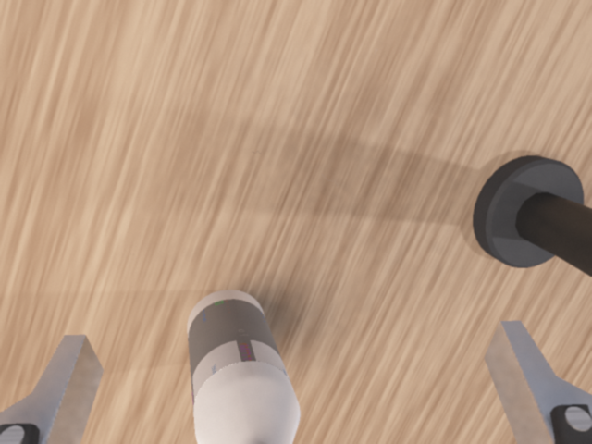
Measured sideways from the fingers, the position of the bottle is 1.1 inches left.
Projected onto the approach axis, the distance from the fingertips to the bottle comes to 2.8 inches.
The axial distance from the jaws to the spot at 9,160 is 6.9 inches.
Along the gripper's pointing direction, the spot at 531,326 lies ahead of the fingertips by 7.5 inches.
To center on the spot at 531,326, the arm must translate right.
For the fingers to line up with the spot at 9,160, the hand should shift 6.5 inches left.
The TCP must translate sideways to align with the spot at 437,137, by 4.4 inches right.
